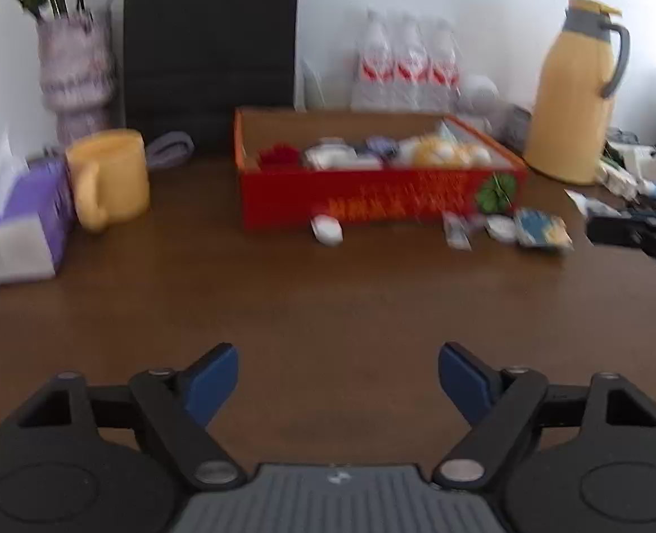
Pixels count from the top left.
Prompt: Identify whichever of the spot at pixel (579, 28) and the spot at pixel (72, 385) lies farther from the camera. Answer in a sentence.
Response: When the spot at pixel (579, 28) and the spot at pixel (72, 385) are compared by camera distance, the farther is the spot at pixel (579, 28).

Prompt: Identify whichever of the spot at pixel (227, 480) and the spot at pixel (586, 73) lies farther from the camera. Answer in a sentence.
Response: When the spot at pixel (227, 480) and the spot at pixel (586, 73) are compared by camera distance, the farther is the spot at pixel (586, 73).

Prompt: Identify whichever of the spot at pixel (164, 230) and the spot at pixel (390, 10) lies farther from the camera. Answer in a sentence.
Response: When the spot at pixel (164, 230) and the spot at pixel (390, 10) are compared by camera distance, the farther is the spot at pixel (390, 10).

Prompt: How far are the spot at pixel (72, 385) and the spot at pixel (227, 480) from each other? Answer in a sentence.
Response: The distance of the spot at pixel (72, 385) from the spot at pixel (227, 480) is about 51mm.

